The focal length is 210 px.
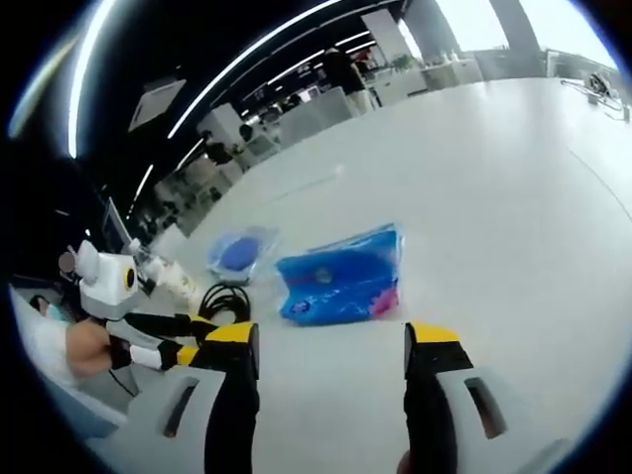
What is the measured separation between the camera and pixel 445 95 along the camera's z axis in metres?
0.54

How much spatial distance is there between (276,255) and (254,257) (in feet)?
0.13

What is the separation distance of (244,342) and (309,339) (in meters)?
0.12

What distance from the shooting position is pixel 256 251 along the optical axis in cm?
34.8

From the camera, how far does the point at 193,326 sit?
22.3 centimetres

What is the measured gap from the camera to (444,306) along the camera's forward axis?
13.9 centimetres

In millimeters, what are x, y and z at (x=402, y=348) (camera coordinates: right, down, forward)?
(65, 87, 136)

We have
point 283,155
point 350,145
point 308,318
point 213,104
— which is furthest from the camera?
point 213,104

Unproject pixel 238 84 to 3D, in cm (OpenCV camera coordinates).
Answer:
(-178.8, -335.2, 352.9)

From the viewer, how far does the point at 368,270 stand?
0.637 ft

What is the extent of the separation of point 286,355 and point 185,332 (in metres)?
0.15

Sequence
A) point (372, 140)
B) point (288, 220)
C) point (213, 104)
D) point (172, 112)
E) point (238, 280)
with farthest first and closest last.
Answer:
point (213, 104)
point (172, 112)
point (372, 140)
point (288, 220)
point (238, 280)

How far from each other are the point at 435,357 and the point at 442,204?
0.20 meters

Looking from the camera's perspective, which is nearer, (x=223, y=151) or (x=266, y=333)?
(x=266, y=333)

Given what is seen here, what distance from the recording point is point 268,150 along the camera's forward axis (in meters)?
2.89

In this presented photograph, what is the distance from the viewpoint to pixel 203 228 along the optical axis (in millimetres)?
766

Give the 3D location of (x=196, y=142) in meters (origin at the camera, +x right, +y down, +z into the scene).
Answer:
(-2.850, -2.192, 4.010)

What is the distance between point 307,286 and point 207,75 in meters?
4.45

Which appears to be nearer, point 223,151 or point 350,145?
point 350,145

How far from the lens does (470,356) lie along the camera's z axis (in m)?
0.10

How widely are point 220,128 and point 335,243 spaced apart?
4965 millimetres

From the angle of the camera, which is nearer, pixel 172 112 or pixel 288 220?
pixel 288 220

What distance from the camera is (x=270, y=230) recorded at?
37.0cm
